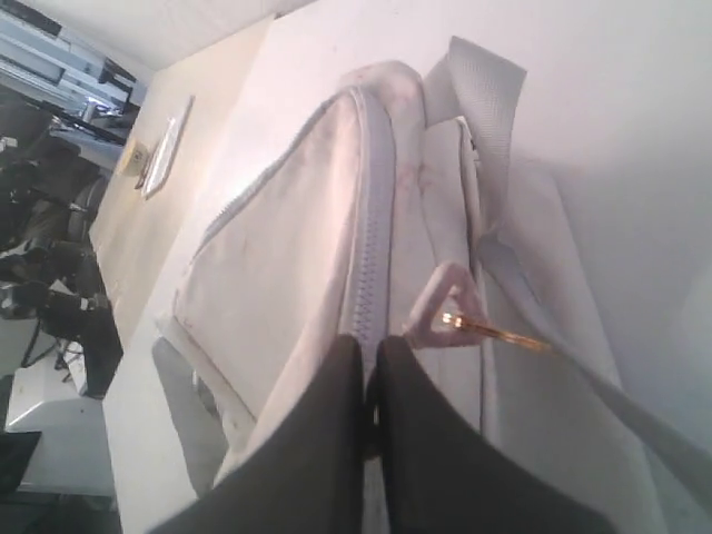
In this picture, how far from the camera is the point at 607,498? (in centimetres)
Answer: 21.7
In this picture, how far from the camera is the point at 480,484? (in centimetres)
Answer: 6.5
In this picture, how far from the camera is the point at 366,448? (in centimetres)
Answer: 10.3
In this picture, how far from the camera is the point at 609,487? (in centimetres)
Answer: 21.8
